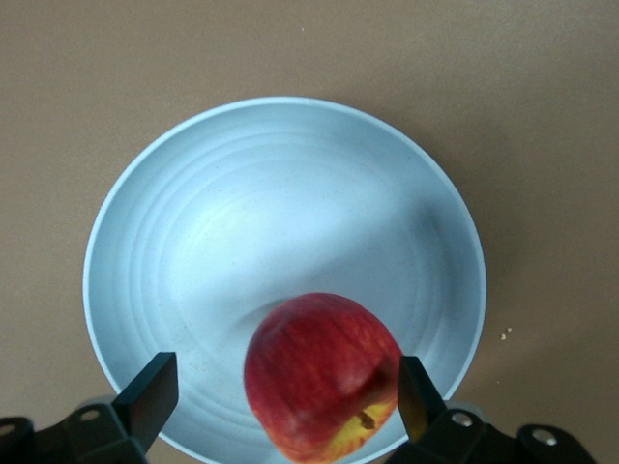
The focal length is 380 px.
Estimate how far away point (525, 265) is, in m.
0.211
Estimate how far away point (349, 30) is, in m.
0.186
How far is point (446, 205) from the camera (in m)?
0.181
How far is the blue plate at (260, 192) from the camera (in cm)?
18.6
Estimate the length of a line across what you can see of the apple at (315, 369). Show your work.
Physical size: about 6.5 cm
Opposite edges: (268, 315), (373, 435)
Size in the image = sqrt((373 - 268)^2 + (435 - 315)^2) = 159 px
